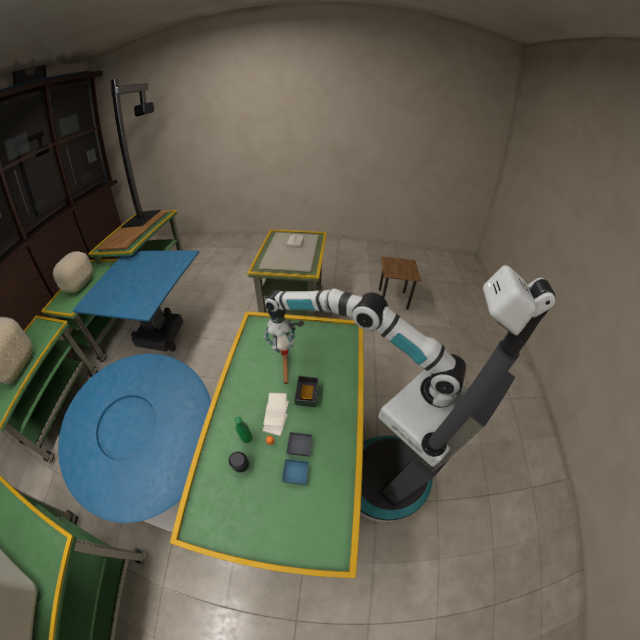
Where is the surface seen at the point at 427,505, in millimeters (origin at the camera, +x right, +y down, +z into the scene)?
(760, 1311, 1626)

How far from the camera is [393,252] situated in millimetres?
4033

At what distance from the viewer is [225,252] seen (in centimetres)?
393.4

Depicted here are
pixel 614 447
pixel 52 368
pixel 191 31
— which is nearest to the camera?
pixel 614 447

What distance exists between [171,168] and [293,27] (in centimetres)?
272.3

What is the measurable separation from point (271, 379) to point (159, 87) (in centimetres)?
433.6

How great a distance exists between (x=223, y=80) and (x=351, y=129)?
6.117 feet

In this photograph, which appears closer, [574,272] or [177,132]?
[574,272]

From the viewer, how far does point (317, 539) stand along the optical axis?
2.840 feet

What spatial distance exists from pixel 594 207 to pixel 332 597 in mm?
3616

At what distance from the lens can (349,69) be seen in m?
2.54

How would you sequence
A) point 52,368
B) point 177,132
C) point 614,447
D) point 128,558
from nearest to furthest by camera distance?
point 128,558
point 614,447
point 52,368
point 177,132

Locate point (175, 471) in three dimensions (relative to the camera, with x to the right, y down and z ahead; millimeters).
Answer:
(-664, 696, 1070)

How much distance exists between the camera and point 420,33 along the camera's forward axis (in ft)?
6.72

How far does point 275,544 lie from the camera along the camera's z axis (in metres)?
0.84

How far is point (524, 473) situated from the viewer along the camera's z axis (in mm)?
1700

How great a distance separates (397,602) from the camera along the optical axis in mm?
1124

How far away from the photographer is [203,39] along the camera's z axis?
2.21 metres

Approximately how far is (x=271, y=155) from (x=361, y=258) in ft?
6.32

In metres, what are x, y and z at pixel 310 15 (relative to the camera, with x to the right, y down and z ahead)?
(-0.114, -3.668, 2.029)

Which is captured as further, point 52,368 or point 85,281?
point 85,281

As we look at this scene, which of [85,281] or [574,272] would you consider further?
[85,281]

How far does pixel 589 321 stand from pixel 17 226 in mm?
5949
